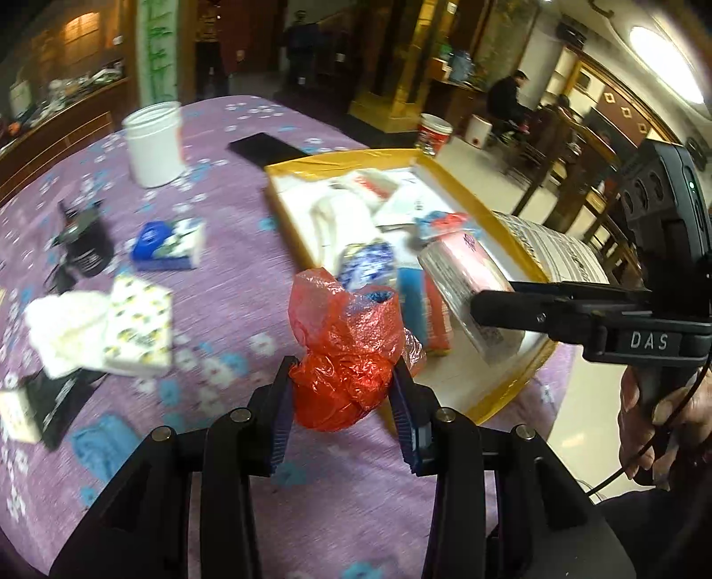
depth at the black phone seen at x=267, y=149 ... 38 centimeters
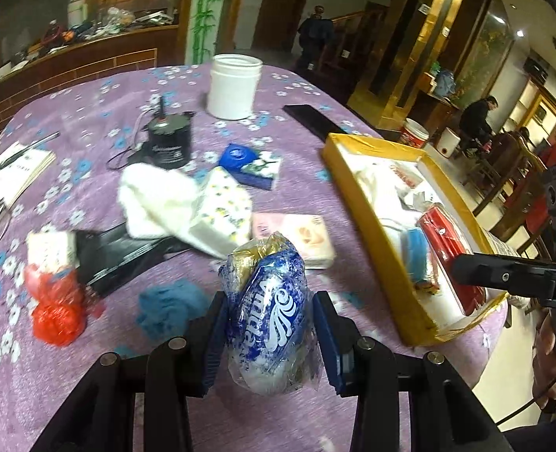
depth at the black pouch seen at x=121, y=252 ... 17 centimeters
